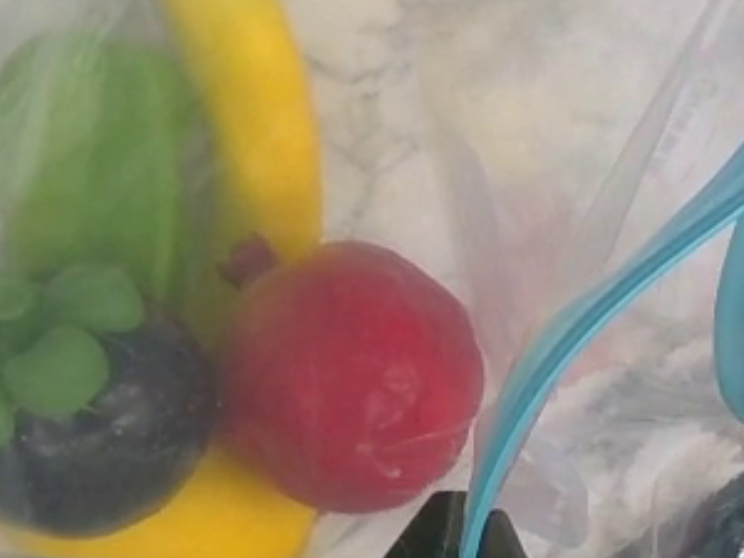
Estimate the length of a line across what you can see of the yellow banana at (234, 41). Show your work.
Physical size ≈ 3.5 cm
Edges: (182, 54), (288, 28)
Size in pixels = √((288 - 182)² + (54 - 28)²) = 109 px
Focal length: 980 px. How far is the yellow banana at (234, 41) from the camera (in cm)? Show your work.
Depth = focal length × physical size / size in pixels = 980 × 3.5 / 109 = 31.5 cm
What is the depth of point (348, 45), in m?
0.33
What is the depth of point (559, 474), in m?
0.43
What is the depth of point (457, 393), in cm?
27.1
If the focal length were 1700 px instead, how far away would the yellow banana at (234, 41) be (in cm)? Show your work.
Depth = focal length × physical size / size in pixels = 1700 × 3.5 / 109 = 54.6 cm
